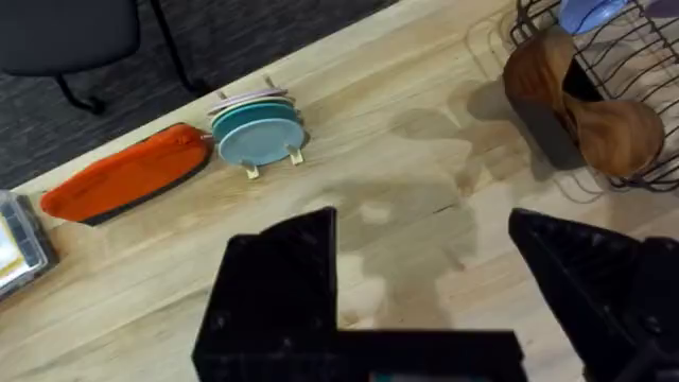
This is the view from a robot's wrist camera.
### how far away is the table located at <424, 202> from point <358, 173>
(in cm) Reply in plain English.
Estimated: 10.5 cm.

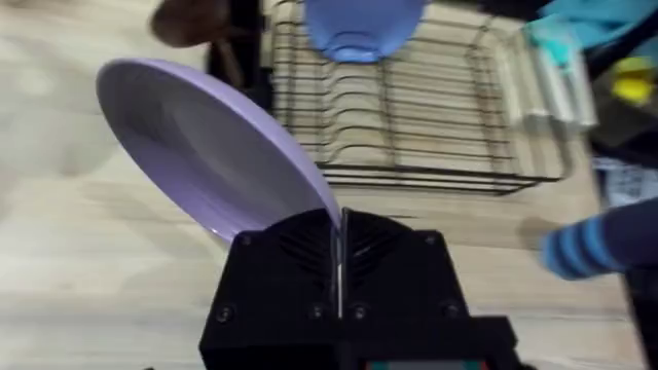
### how far away is the rack located at <411, 113> from point <283, 184>
(in cm) Reply in plain English.
Estimated: 40.9 cm.

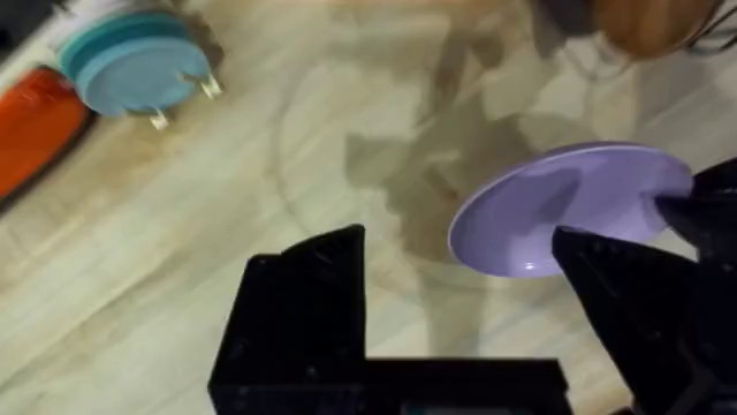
### how far away is the plate located at <570, 208> from point <24, 372>
(in cm) Reply in plain English.
Estimated: 66.6 cm.

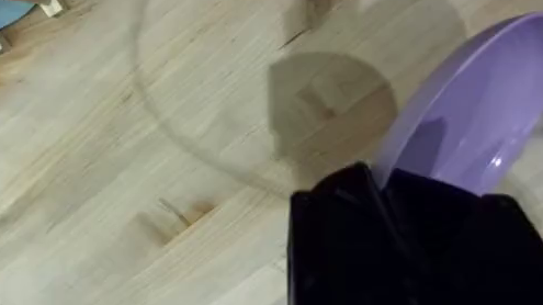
### how far away is the plate located at <478, 123> from point <349, 119>
(in cm) Reply in plain English.
Estimated: 19.6 cm.

